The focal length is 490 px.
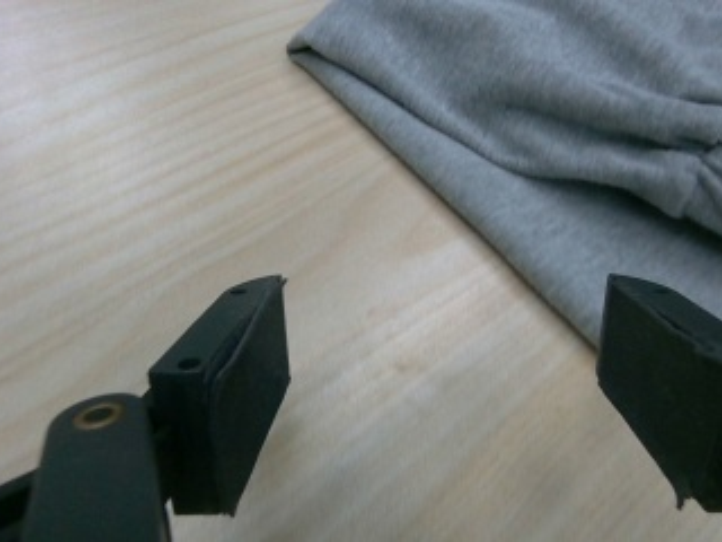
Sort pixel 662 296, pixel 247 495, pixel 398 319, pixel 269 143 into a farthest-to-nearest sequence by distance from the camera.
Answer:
pixel 269 143 → pixel 398 319 → pixel 247 495 → pixel 662 296

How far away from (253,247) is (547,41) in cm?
11.6

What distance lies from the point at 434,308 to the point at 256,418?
7.0 cm

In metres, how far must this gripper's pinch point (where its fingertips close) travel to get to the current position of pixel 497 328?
0.030

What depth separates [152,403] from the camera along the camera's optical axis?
0.223ft

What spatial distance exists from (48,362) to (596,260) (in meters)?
0.149

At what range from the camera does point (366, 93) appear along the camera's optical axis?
0.579 feet

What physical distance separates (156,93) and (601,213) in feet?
0.516

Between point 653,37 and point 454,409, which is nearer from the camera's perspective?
point 454,409

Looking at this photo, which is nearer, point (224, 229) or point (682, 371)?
point (682, 371)

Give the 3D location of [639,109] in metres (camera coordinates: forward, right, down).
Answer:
(0.135, 0.081, -0.047)

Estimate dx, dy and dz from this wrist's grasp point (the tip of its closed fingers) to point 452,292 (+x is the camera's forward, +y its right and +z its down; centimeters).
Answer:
(2.8, 0.6, -0.1)

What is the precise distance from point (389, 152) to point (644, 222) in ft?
0.286

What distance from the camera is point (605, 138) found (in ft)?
0.474

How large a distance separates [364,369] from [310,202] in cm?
5.8

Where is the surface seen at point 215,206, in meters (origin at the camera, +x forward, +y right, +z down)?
(0.153, -0.043, -0.019)

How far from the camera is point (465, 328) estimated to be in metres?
0.134

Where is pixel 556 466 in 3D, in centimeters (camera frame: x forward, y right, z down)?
(11.5, 4.8, 4.8)

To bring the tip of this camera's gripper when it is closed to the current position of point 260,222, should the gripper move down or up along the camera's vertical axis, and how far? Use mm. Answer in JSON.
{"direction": "up", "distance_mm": 22}

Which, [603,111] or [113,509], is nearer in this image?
[113,509]

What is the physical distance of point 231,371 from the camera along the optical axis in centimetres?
7.1

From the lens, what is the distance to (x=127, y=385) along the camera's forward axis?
122 millimetres

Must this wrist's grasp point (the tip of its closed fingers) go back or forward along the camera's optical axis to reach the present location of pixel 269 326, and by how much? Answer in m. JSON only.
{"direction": "back", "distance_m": 0.027}

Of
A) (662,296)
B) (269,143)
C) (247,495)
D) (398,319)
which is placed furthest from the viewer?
(269,143)

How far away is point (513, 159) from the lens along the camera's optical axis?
15.9 centimetres

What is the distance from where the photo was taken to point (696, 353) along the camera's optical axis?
6.6cm

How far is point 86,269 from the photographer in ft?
0.455
